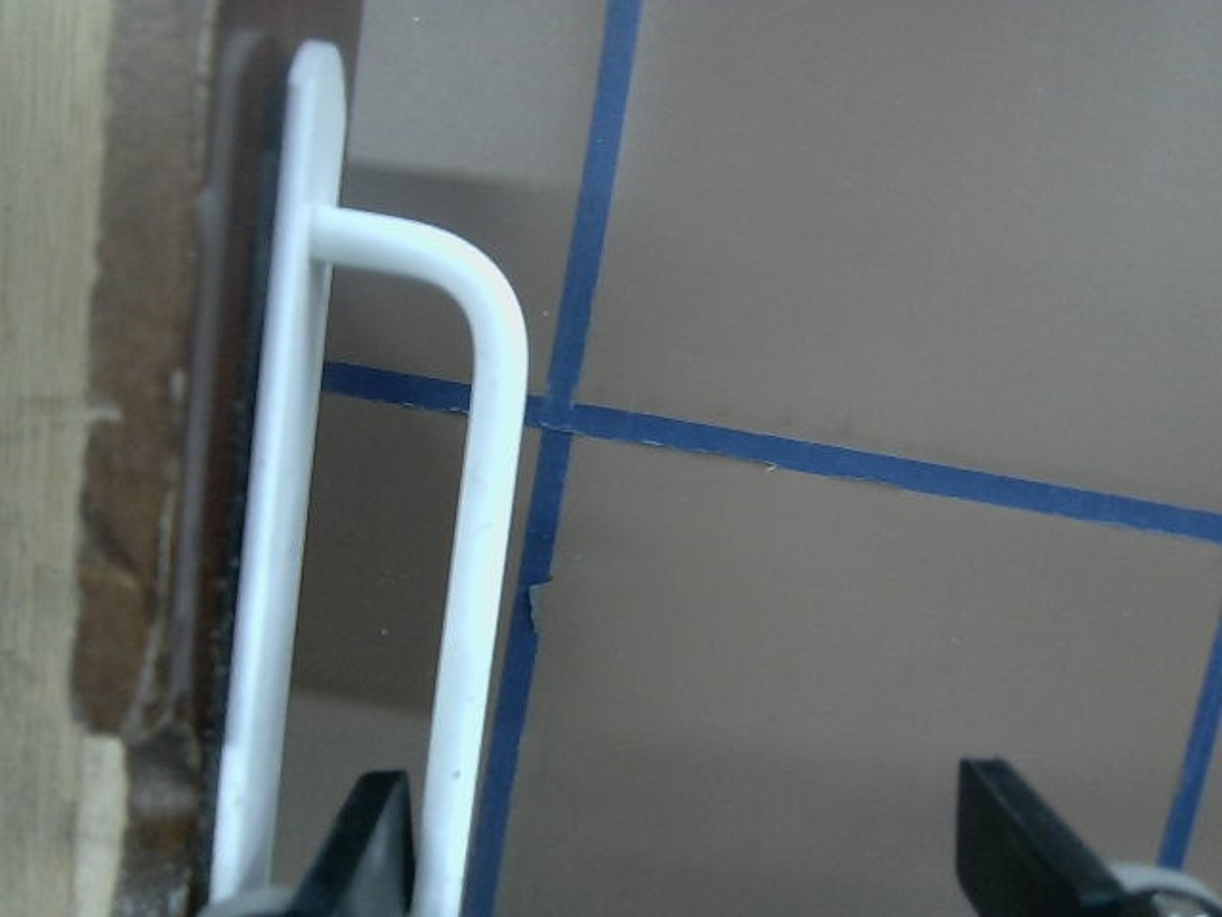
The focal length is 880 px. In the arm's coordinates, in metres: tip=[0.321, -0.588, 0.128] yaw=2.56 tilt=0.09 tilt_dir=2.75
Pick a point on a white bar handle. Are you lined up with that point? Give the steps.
White bar handle: pixel (319, 234)
Where the gripper would land: (617, 610)
Gap right in the picture ≈ -0.055 m
Gap up in the picture ≈ 0.095 m
Picture right, in the arm's axes = (cos(yaw), sin(yaw)) = (cos(2.56), sin(2.56)) = (-0.836, 0.549)
Picture up, in the arm's axes = (-sin(yaw), cos(yaw)) = (-0.549, -0.836)
Move = gap right × picture right + gap up × picture up = -0.055 × (-0.836, 0.549) + 0.095 × (-0.549, -0.836) = (-0.006, -0.110) m
Target = tip + move = (0.321, -0.588) + (-0.006, -0.110) = (0.315, -0.698) m
Distance to move = √((-0.006)² + (-0.110)²) = 0.110 m
Lined up (within 0.02 m)? 0.110 ≥ 0.02, so no
